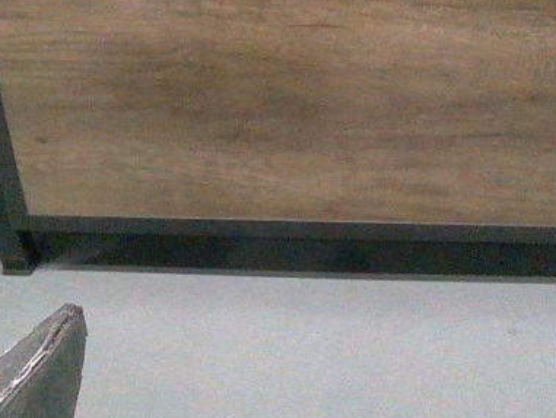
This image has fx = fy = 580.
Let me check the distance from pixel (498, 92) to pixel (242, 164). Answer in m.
roughly 0.340 meters
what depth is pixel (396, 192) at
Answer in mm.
I'd estimate 807 millimeters.
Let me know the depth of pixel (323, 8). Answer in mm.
674 millimeters, roughly.
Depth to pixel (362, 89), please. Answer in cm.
Estimated at 72.8 centimeters.
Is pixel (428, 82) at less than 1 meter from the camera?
yes
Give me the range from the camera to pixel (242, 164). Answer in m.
The depth is 0.790 meters.
